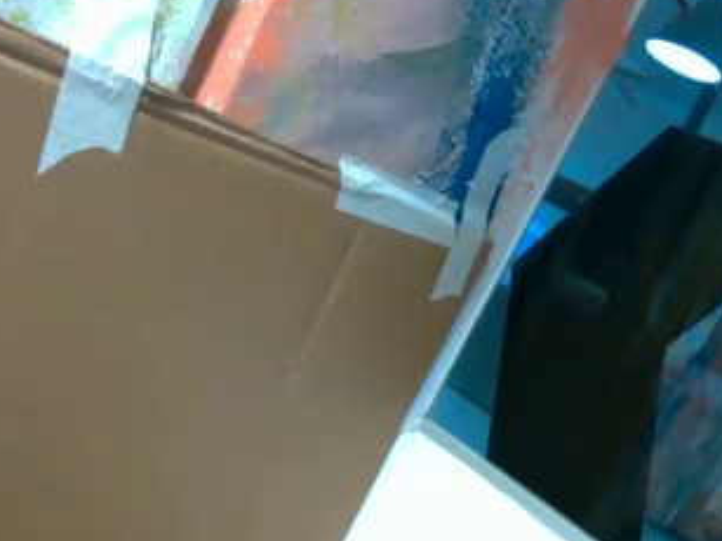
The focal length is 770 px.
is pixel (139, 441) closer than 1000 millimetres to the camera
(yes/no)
Yes

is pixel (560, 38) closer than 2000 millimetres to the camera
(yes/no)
Yes

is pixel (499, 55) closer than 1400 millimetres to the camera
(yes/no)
Yes

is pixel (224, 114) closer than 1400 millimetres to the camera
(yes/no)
Yes

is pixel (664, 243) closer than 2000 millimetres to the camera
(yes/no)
Yes

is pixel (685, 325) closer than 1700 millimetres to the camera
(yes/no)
Yes

